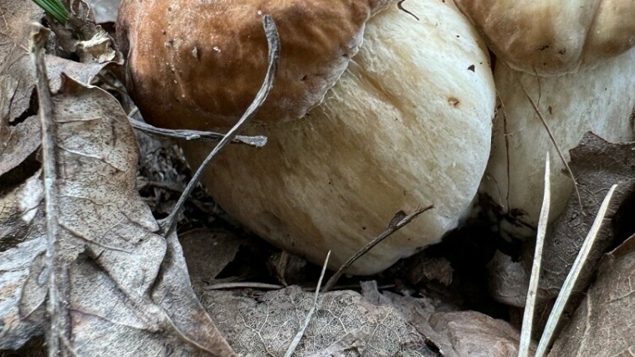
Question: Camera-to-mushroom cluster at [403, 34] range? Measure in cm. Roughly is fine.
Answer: 18 cm

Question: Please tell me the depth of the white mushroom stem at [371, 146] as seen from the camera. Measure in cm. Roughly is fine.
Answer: 17 cm

